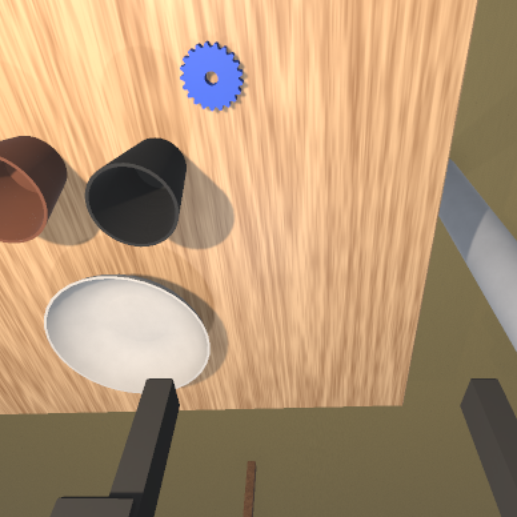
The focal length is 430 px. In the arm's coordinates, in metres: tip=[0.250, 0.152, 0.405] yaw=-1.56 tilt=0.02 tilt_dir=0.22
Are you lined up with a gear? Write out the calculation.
Gear: at (220, 67)
Going straight down, the gripper lands at: (300, 109)
Gap right in the picture ≈ -0.069 m
Gap up in the picture ≈ 0.037 m
Picture right, in the arm's axes = (cos(yaw), sin(yaw)) = (cos(-1.56), sin(-1.56)) = (0.011, -1.000)
Picture up, in the arm's axes = (-sin(yaw), cos(yaw)) = (1.000, 0.011)
Move = gap right * picture right + gap up * picture up = -0.069 * (0.011, -1.000) + 0.037 * (1.000, 0.011) = (0.036, 0.069) m
New position = tip + move = (0.250, 0.152) + (0.036, 0.069) = (0.286, 0.221) m
Length of the move = sqrt(0.036^2 + 0.069^2) = 0.078 m
Lined up (within 0.02 m)? 0.078 >= 0.02, so no
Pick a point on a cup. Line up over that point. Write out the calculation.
Cup: at (137, 193)
Going straight down, the gripper lands at: (300, 109)
Gap right in the picture ≈ -0.157 m
Gap up in the picture ≈ -0.071 m
Picture right, in the arm's axes = (cos(yaw), sin(yaw)) = (cos(-1.56), sin(-1.56)) = (0.011, -1.000)
Picture up, in the arm's axes = (-sin(yaw), cos(yaw)) = (1.000, 0.011)
Move = gap right * picture right + gap up * picture up = -0.157 * (0.011, -1.000) + (-0.071) * (1.000, 0.011) = (-0.073, 0.156) m
New position = tip + move = (0.250, 0.152) + (-0.073, 0.156) = (0.177, 0.308) m
Length of the move = sqrt((-0.073)^2 + 0.156^2) = 0.172 m
Lined up to begin with (within 0.02 m)? 0.172 >= 0.02, so no
